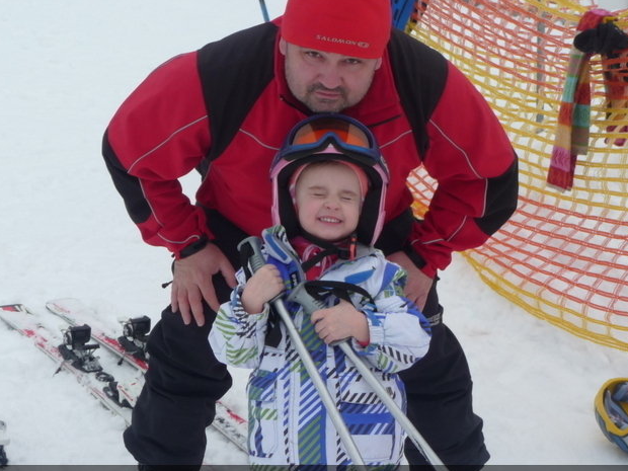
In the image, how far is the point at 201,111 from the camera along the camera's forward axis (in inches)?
82.2

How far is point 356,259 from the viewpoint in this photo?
2105mm

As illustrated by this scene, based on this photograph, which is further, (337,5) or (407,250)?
(407,250)

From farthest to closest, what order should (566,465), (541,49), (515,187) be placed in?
(541,49) → (566,465) → (515,187)

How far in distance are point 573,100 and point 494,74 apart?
2.92 feet

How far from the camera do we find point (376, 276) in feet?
6.81

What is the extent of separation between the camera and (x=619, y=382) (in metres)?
2.96

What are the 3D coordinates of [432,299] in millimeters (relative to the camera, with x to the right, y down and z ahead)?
(343, 185, 2472)

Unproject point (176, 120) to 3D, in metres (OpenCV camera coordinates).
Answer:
(-0.34, -0.28, 2.09)

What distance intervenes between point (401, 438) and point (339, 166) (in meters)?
0.68

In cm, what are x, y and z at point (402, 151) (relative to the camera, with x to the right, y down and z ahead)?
(23, -22, 221)

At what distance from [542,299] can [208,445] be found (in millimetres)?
1630

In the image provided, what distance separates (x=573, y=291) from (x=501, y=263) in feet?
1.15

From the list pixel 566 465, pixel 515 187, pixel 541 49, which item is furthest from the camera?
pixel 541 49

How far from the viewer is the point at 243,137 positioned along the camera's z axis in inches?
84.3

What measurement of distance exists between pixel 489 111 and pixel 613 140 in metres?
1.52

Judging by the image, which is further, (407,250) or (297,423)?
(407,250)

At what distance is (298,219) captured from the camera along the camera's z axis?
210 cm

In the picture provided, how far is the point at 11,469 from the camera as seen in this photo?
2748 millimetres

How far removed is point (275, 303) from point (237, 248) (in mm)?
397

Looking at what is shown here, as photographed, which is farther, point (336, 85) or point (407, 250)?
point (407, 250)

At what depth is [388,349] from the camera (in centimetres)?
200

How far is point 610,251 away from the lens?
3.48 metres
